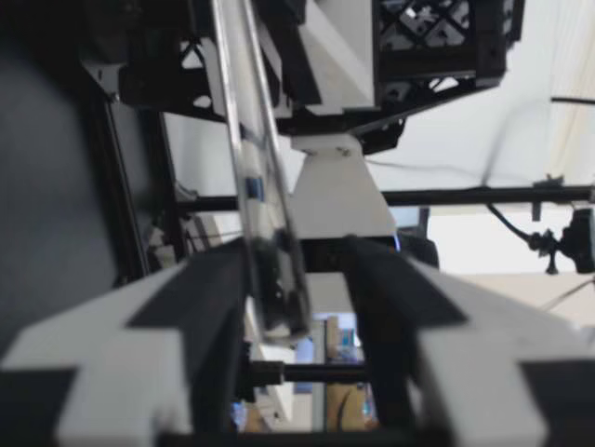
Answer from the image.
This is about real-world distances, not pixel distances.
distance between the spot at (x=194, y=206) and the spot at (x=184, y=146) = 114 mm
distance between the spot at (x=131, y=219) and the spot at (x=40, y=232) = 180 mm
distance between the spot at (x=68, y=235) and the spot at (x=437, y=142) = 550 mm
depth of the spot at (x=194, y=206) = 894 mm
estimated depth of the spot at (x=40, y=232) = 534 mm
